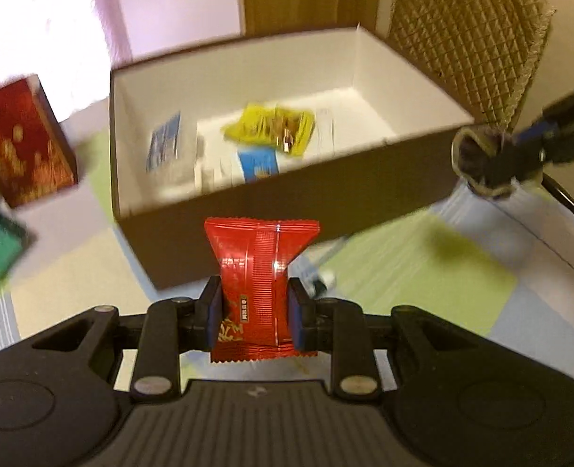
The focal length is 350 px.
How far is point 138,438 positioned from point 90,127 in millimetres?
528

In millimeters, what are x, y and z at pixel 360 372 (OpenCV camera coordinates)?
(16, 29, 68)

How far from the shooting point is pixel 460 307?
1.007 feet

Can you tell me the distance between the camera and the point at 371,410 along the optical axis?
0.183 ft

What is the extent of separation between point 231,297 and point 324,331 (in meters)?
0.054

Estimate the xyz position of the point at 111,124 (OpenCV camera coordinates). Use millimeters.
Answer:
(-161, -98, 282)

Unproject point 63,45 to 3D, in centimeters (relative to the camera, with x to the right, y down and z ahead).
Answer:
(-84.6, -70.5, 99.6)

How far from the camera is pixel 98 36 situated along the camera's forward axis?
107.3cm

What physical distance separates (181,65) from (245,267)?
33.5cm

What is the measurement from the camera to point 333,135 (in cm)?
44.0

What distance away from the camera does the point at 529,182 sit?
19.1 cm

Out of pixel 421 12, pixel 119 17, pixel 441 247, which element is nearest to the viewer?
pixel 441 247

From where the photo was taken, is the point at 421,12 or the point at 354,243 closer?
the point at 354,243

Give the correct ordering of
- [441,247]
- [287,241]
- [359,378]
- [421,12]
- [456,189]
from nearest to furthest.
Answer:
[359,378] → [287,241] → [441,247] → [456,189] → [421,12]

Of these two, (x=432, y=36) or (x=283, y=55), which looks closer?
(x=283, y=55)

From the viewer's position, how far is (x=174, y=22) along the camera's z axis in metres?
0.820

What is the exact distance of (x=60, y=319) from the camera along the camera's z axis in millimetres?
285

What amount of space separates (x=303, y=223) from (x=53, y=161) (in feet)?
1.119

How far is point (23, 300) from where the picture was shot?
29.0 centimetres

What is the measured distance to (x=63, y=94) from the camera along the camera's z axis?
3.745 ft

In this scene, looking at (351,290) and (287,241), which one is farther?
(351,290)

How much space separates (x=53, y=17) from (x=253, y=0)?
0.899 meters

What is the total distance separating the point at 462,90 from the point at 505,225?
562 millimetres
